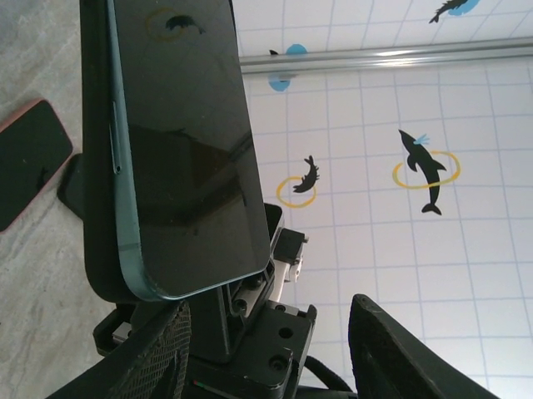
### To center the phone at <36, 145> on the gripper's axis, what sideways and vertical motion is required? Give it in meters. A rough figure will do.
Shift 0.24 metres to the left and 0.03 metres down.

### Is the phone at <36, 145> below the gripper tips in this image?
No.

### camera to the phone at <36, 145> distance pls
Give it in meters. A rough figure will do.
0.34 metres, roughly.

